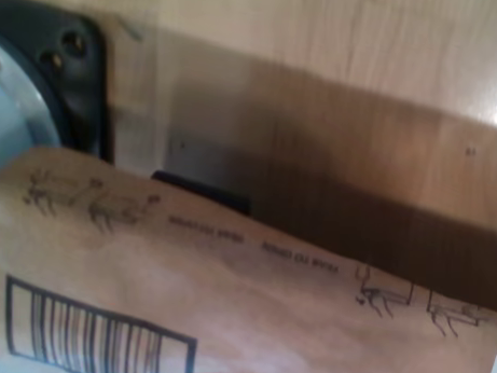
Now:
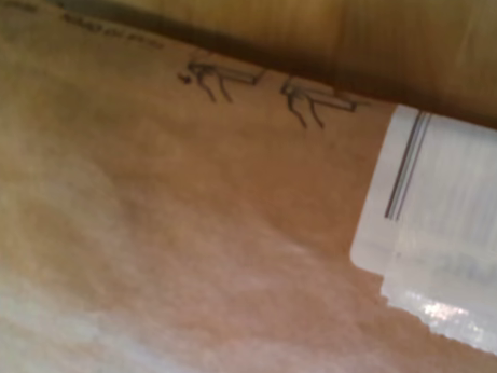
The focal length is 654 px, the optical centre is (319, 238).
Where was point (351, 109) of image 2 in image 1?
[476, 324]
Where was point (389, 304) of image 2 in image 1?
out of view
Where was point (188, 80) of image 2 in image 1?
[362, 301]
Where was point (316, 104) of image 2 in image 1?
[451, 319]
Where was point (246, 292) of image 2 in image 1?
out of view
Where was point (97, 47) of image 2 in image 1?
[292, 273]
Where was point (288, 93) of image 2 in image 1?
[431, 311]
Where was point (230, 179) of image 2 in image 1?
[392, 367]
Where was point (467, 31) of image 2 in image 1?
out of view
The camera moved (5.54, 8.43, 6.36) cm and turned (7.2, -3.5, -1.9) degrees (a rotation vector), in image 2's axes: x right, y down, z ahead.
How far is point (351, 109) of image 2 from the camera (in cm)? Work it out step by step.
Match in image 1: (476, 324)
Lens distortion: small
Corrected for the turn = (476, 324) rotated by (-7.2, 3.5, 1.9) degrees = (519, 418)
Parallax in y = 418 - 109 = 309 px
Pixels from centre = 418 - 238 = 180 px
Depth = (focal length * move down - pixels from centre * move ahead) / parallax = (654 * 8.43 - 180 * 6.36) / 309 = (5513.22 - 1144.8) / 309 = 4368.42 / 309 = 14.1 cm
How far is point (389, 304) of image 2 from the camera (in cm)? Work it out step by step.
Match in image 1: out of view, so can't triangulate
Estimated depth ≈ 14.2 cm
